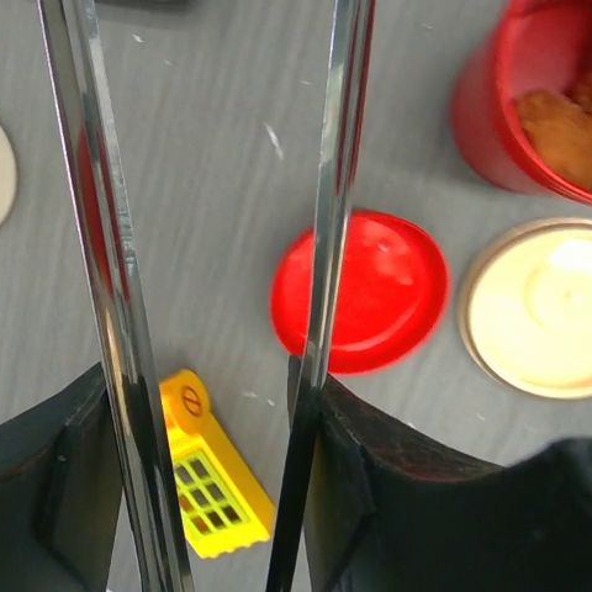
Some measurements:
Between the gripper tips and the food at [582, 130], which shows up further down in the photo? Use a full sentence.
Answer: The gripper tips are further down in the photo.
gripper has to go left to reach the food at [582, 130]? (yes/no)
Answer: no
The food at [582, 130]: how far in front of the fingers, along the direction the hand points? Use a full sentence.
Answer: The approach-axis offset between the TCP and the food at [582, 130] is 15.4 cm.
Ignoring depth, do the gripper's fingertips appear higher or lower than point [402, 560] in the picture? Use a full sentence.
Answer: The gripper's fingertips are higher in the picture.
